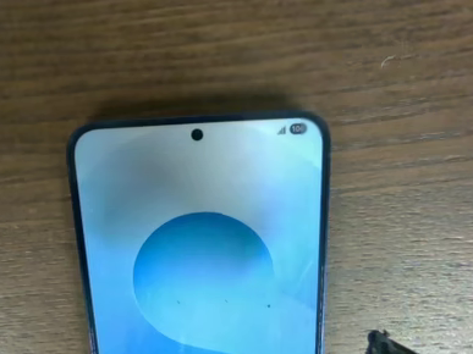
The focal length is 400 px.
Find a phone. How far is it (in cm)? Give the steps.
Position in the image: (201, 188)
Edge pixels: (82, 275), (324, 275)
Span in the image = 324 - 82 = 242 px
Actual span ≈ 7.6 cm
Distance = focal length · actual span / span in the image = 400 · 7.6 / 242 = 12.6 cm
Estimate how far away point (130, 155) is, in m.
0.114
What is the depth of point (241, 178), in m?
0.116
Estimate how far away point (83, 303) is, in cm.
13.6
